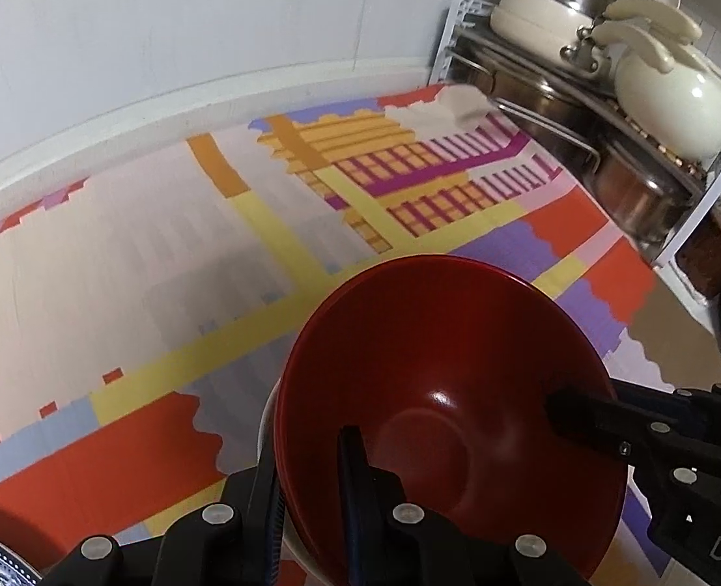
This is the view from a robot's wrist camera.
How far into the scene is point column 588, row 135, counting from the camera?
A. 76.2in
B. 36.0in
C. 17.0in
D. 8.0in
C
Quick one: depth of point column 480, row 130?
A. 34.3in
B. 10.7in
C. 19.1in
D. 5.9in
C
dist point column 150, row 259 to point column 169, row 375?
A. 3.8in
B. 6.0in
A
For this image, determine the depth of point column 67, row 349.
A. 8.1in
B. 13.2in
A
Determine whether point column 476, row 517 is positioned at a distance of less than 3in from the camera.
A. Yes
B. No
B
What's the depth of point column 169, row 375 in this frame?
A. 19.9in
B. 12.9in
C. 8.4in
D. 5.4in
C
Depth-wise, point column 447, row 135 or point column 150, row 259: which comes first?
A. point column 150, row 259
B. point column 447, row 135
A
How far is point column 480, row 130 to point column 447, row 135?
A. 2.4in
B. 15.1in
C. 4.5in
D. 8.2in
A
